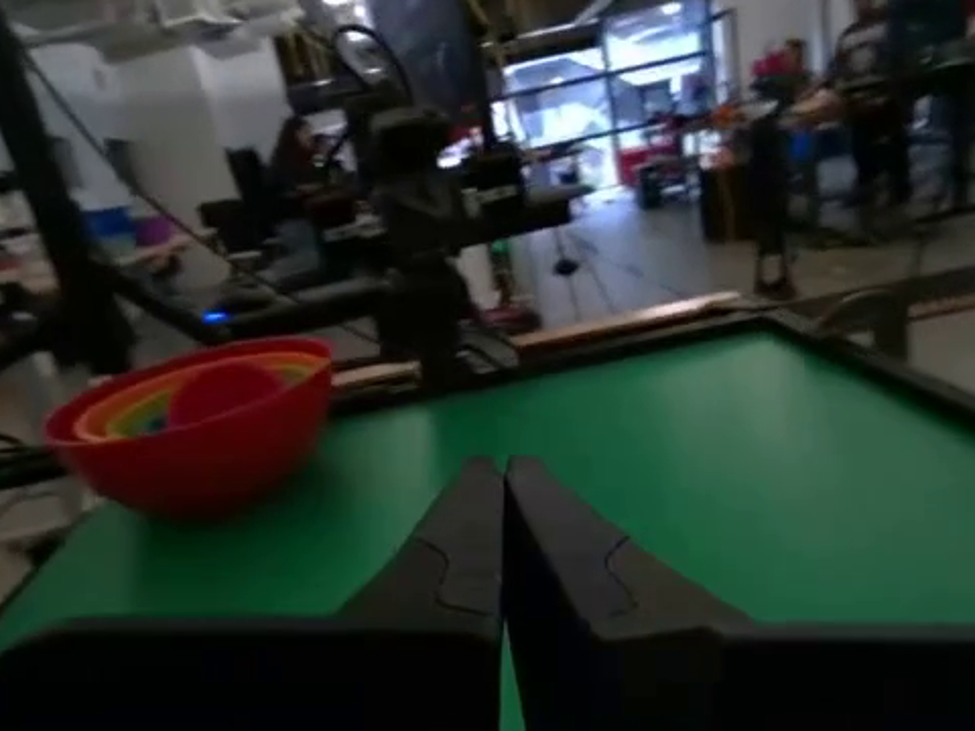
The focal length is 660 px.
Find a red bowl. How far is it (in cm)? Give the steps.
Pixel: (200, 468)
Endpoints: (79, 474), (329, 396)
Size in the image = √((329 - 79)² + (474 - 396)²) = 262 px
Physical size ≈ 20.2 cm
Depth = focal length × physical size / size in the image = 660 × 20.2 / 262 = 50.9 cm
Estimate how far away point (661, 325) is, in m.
0.801
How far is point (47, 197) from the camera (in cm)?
68.4
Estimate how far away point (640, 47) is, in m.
4.972
